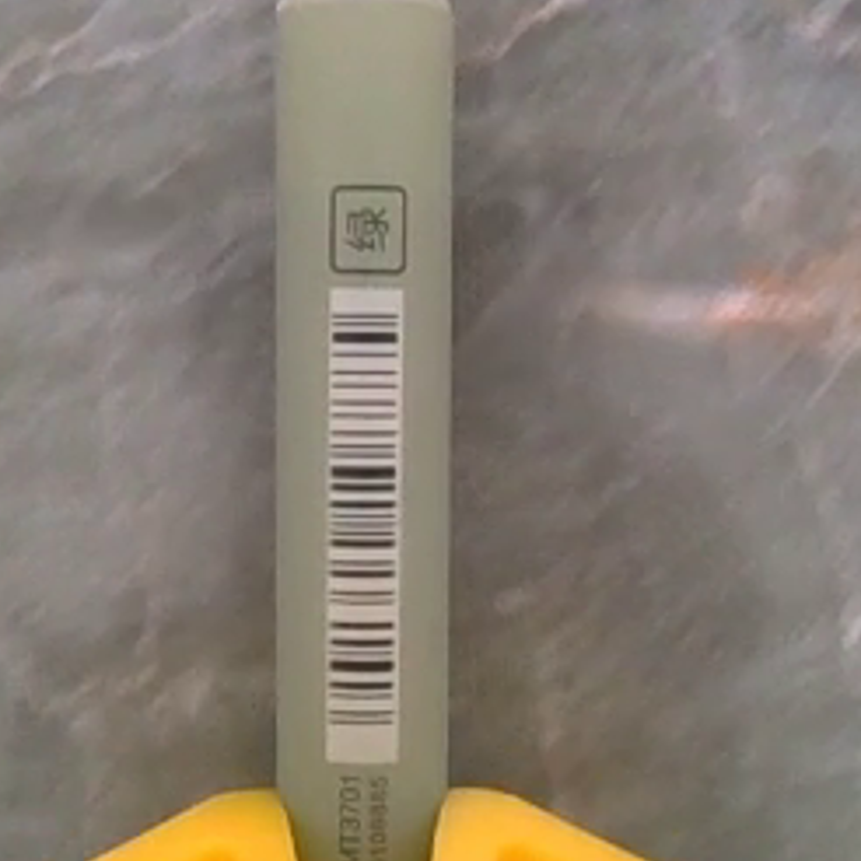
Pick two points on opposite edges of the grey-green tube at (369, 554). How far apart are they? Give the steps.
Real size ≈ 1.0 cm
Endpoints: (277, 554), (445, 555)
Size in the image = √((445 − 277)² + (555 − 554)²) = 168 px
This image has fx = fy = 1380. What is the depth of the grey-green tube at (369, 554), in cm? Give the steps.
Distance from the camera = focal length × real size / size in the image = 1380 × 1.0 / 168 = 8.2 cm
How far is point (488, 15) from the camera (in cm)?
9.5
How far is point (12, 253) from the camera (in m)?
0.10
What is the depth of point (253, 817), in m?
0.09
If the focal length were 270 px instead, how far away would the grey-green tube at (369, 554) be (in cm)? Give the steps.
Distance from the camera = focal length × real size / size in the image = 270 × 1.0 / 168 = 1.6 cm
